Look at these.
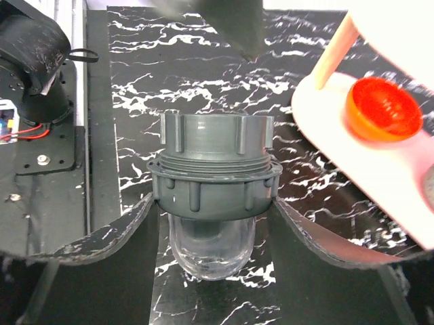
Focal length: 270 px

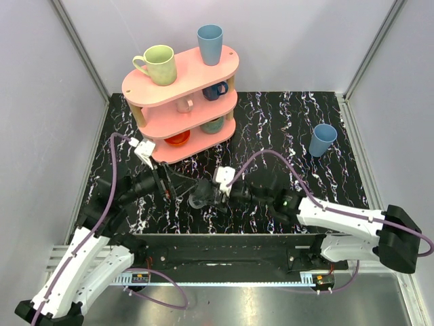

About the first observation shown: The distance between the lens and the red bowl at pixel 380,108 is 40.8 cm.
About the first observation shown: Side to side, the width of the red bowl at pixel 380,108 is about 11.3 cm.
